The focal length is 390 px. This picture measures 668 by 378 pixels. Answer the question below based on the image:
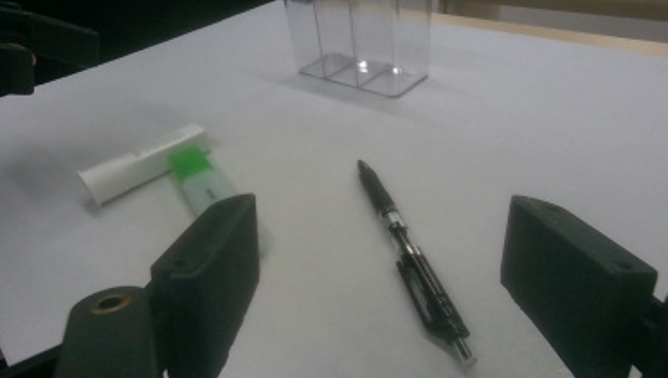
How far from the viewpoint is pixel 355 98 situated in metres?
0.354

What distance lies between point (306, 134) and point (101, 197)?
151mm

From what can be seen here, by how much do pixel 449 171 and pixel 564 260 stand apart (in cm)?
18.6

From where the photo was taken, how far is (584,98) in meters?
0.311

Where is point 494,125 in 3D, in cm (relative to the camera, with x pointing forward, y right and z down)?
(29.5, 12.3, -4.9)

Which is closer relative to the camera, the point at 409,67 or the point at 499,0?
the point at 409,67

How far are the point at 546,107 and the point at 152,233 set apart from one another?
303 millimetres

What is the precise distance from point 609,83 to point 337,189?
25.9 cm

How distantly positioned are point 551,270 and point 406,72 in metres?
0.284

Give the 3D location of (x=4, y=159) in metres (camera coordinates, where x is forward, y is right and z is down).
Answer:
(0.338, -0.279, -0.025)

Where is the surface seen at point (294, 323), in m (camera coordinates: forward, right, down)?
(0.184, -0.018, 0.063)

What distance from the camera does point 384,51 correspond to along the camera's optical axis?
1.049 feet

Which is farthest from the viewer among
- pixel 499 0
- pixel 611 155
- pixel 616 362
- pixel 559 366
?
pixel 499 0

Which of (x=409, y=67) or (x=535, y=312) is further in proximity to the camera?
(x=409, y=67)

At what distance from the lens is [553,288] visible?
0.080m

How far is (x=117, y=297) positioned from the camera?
6.6 cm

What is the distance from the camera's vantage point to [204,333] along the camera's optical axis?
6.7 centimetres

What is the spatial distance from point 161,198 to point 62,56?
0.385 feet

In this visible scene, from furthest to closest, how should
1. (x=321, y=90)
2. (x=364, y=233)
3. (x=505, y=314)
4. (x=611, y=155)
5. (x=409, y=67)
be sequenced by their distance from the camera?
(x=321, y=90) > (x=409, y=67) > (x=611, y=155) > (x=364, y=233) > (x=505, y=314)

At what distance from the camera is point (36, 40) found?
0.853 ft

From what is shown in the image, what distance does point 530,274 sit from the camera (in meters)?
0.088

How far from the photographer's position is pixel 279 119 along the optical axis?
339 millimetres

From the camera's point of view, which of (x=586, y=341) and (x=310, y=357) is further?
(x=310, y=357)
